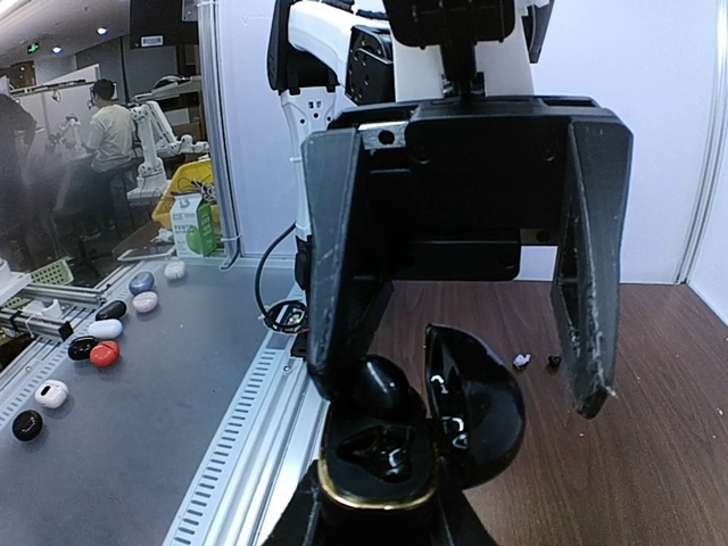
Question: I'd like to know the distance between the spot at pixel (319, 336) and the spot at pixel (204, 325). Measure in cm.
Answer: 55.5 cm

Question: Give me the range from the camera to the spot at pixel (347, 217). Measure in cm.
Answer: 9.9 cm

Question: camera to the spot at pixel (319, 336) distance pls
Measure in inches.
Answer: 3.3 in

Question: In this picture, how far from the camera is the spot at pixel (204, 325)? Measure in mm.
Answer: 574 mm

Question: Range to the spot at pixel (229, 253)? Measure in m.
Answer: 0.771 m

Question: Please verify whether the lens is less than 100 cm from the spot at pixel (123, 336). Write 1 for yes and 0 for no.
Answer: 1

